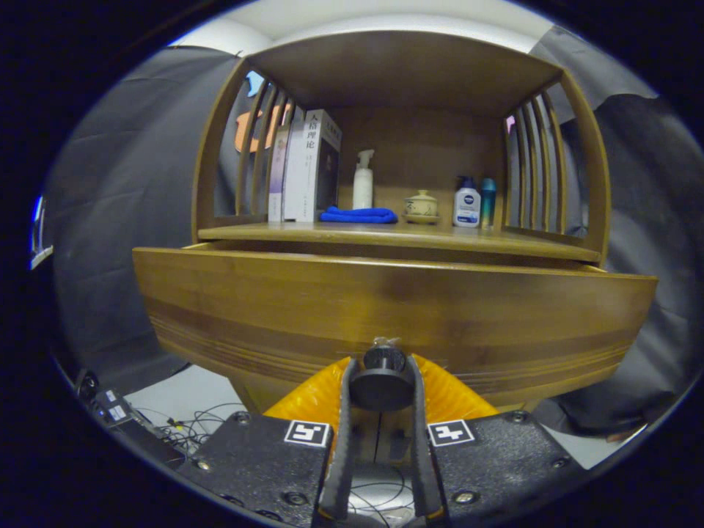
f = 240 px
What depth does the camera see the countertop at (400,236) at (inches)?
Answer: 8.9
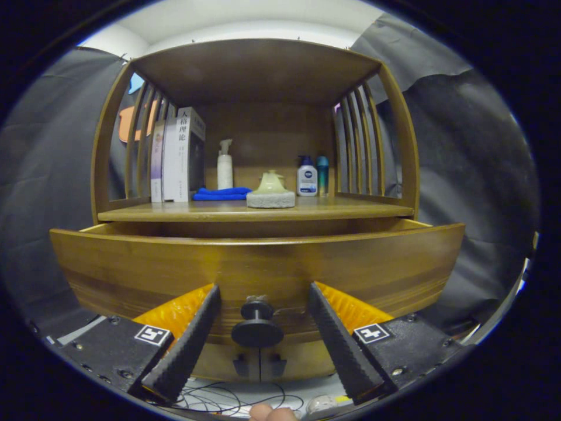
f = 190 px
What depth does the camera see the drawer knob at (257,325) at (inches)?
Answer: 3.7
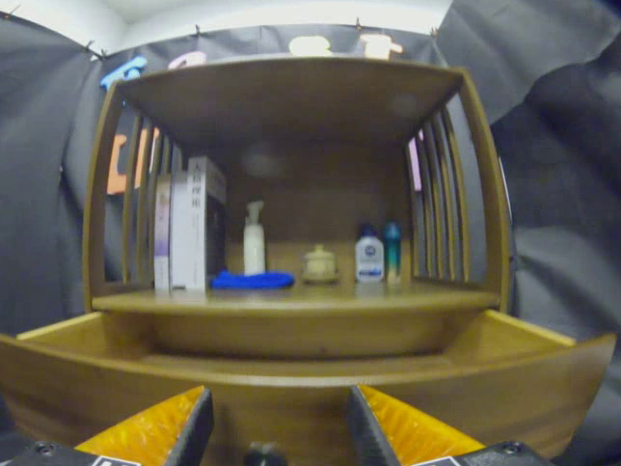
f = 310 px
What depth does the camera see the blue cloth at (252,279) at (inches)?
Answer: 21.3
